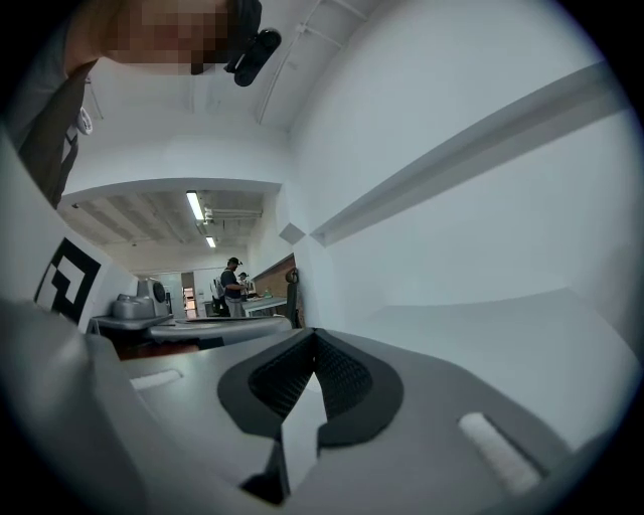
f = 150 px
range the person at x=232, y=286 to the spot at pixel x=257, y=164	215 cm
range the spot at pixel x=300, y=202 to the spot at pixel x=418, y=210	114 cm
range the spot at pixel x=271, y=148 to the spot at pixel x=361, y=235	155 cm
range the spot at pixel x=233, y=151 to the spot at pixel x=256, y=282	441 cm
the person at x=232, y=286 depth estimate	257 cm
